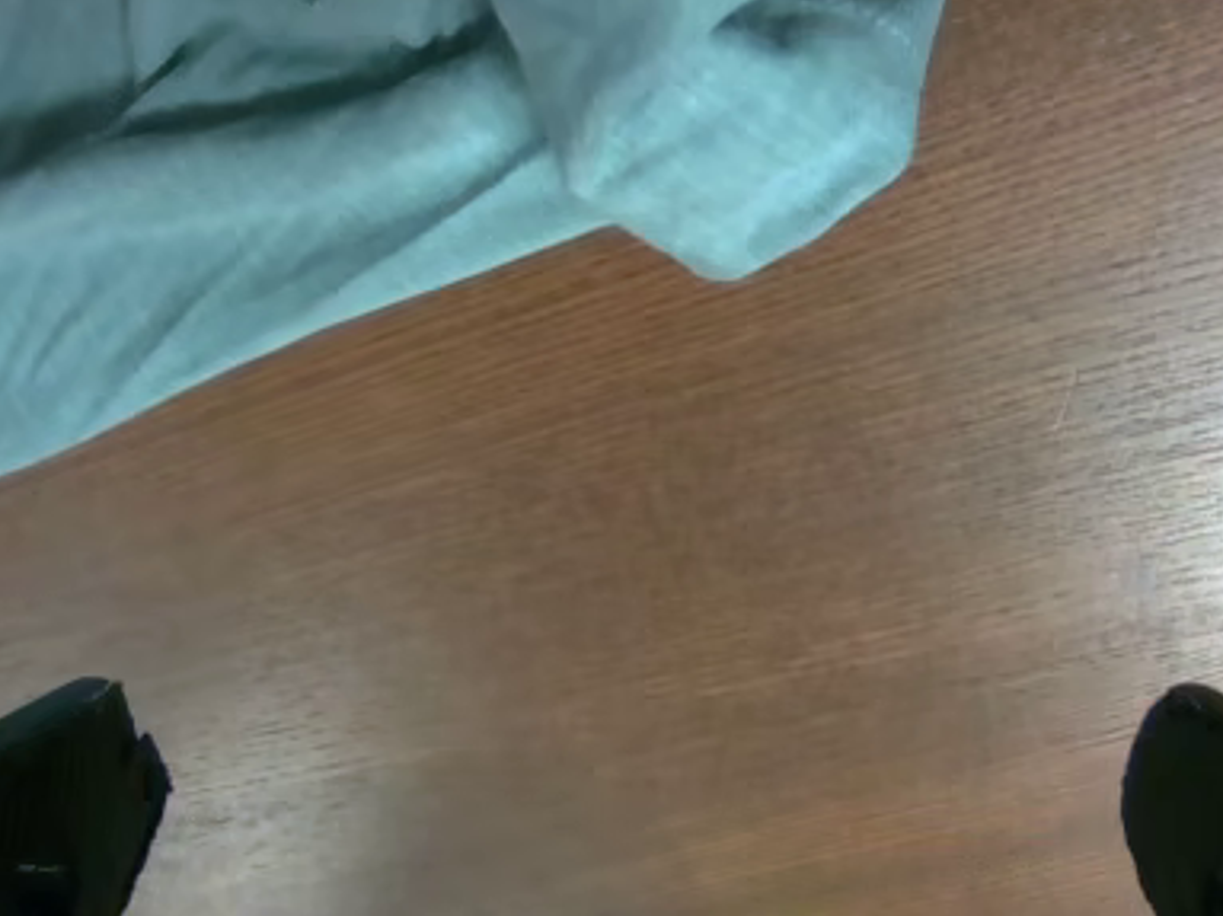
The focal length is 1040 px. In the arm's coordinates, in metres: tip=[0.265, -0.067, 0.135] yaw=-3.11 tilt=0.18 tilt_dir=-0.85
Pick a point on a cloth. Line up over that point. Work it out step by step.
Cloth: pixel (75, 132)
Spot straight below the gripper: (716, 422)
Offset right in the picture ≈ -0.141 m
Offset up in the picture ≈ 0.063 m
Picture right, in the arm's axes = (cos(yaw), sin(yaw)) = (cos(-3.11), sin(-3.11)) = (-1.000, -0.032)
Picture up, in the arm's axes = (-sin(yaw), cos(yaw)) = (0.032, -1.000)
Move = offset right * picture right + offset up * picture up = -0.141 * (-1.000, -0.032) + 0.063 * (0.032, -1.000) = (0.143, -0.058) m
Goal = tip + move = (0.265, -0.067) + (0.143, -0.058) = (0.408, -0.125) m
Length of the move = sqrt(0.143^2 + (-0.058)^2) = 0.154 m
Lined up before the move (within 0.02 m)? 0.154 >= 0.02, so no
